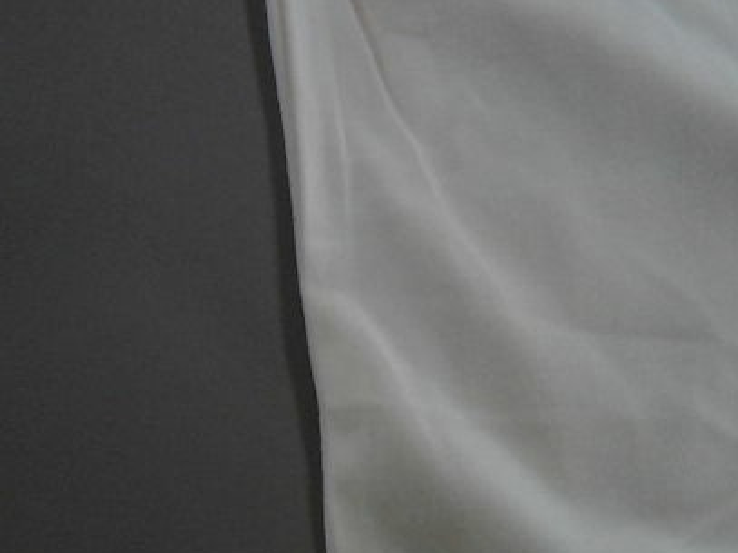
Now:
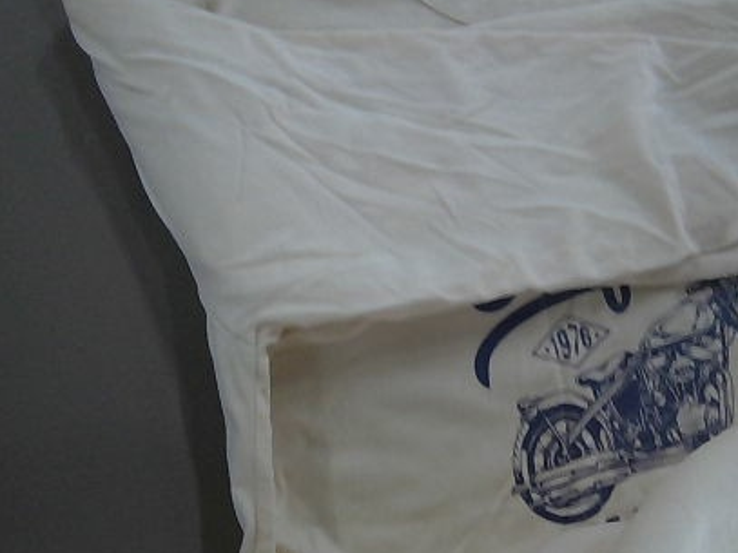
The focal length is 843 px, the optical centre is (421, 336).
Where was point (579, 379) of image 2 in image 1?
out of view
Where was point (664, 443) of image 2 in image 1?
out of view
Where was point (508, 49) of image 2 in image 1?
out of view
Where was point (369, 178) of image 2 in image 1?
out of view
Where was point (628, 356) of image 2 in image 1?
out of view
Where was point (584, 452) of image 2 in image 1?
out of view
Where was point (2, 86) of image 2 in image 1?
out of view
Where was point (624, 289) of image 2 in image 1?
out of view
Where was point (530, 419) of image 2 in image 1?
out of view
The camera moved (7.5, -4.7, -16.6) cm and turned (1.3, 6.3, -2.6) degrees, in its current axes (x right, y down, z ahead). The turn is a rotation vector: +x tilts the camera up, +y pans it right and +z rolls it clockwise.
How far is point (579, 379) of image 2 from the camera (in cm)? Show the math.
In image 1: out of view, so can't triangulate
Estimated depth ≈ 37.5 cm
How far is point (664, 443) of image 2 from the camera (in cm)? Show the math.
In image 1: out of view, so can't triangulate
Estimated depth ≈ 38.1 cm
